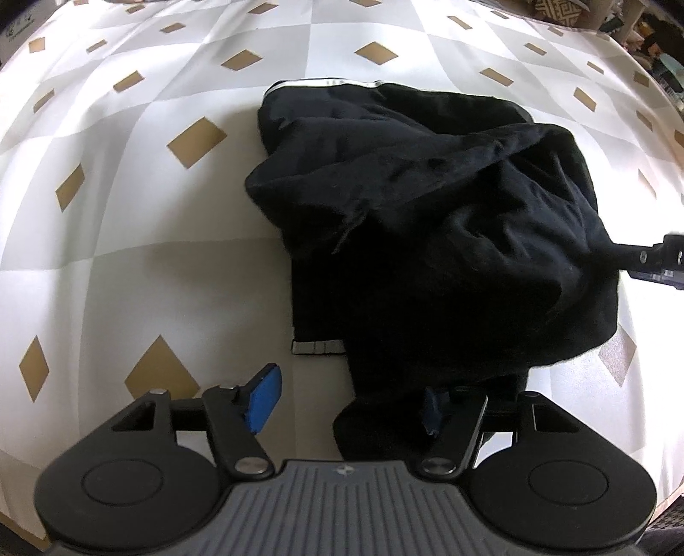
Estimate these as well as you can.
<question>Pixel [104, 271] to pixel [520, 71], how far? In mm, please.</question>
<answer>578 millimetres</answer>
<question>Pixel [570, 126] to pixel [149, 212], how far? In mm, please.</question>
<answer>441 millimetres</answer>
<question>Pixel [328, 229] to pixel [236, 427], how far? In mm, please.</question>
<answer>87 millimetres</answer>
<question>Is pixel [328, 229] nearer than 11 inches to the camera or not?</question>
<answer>yes</answer>
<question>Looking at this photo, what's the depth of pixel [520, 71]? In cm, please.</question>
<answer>34.6 centimetres</answer>
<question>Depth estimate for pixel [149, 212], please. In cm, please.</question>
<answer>19.7 centimetres</answer>
